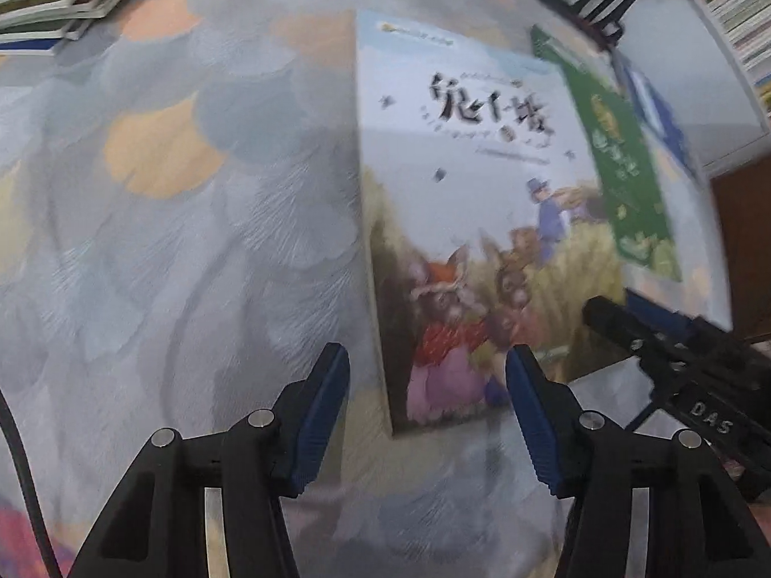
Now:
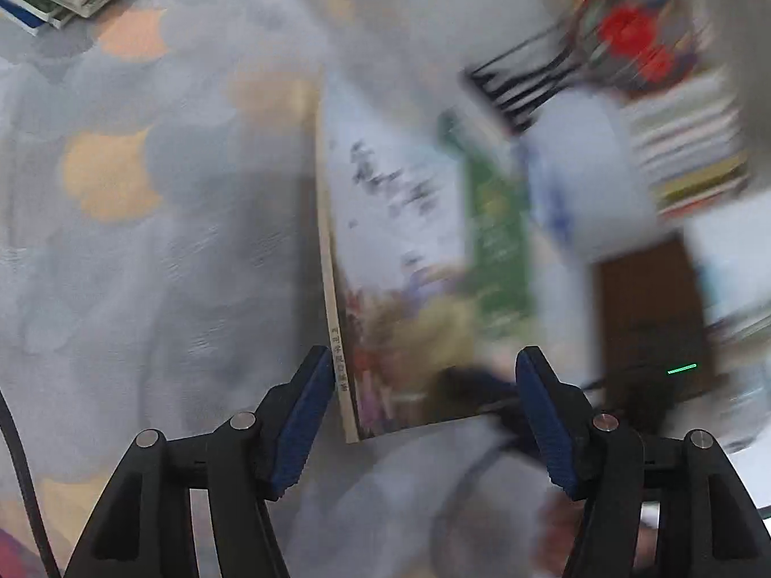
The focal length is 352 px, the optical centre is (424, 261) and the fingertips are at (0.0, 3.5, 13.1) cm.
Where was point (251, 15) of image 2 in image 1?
out of view
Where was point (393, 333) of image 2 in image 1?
[523, 280]
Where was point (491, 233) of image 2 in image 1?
[617, 146]
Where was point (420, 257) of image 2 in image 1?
[549, 180]
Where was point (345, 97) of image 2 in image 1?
[417, 25]
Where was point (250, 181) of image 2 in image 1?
[326, 122]
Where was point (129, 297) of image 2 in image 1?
[198, 276]
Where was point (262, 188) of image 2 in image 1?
[342, 126]
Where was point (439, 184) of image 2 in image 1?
[547, 99]
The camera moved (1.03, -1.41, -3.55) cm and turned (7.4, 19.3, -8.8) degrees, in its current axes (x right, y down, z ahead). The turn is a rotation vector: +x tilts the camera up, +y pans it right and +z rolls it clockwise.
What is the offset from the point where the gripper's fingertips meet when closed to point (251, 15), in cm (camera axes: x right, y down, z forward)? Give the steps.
Same point in image 1: out of view, so can't triangulate
Depth ≈ 19.3 cm
Right of the camera ≈ -13.1 cm
Down from the camera ≈ -18.5 cm
From the fingertips = (right, down, depth) − fingertips = (-13.1, -18.5, 19.3) − (0.0, 3.5, 13.1) = (-13.1, -22.0, 6.2) cm
Would closing now pinch that exact spot? no
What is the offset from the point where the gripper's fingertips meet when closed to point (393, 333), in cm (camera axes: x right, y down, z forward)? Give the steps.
Same point in image 1: (523, 280)
Lens distortion: small
Without the rotation = (523, 280) rotated by (-7.4, -19.3, 8.8) degrees = (395, 331)
Shift in x = 395 − 393 = 2 px, too small to triangulate
Depth ≈ 22.6 cm
Right of the camera = (x − centre x) × depth ÷ focal length = (393 − 424) × 22.6 ÷ 352 = -2.0 cm
Down from the camera = (y − centre y) × depth ÷ focal length = (333 − 261) × 22.6 ÷ 352 = 4.6 cm
From the fingertips = (right, down, depth) − fingertips = (-2.0, 4.6, 22.6) − (0.0, 3.5, 13.1) = (-2.0, 1.1, 9.5) cm
Would closing now pinch that exact spot? no
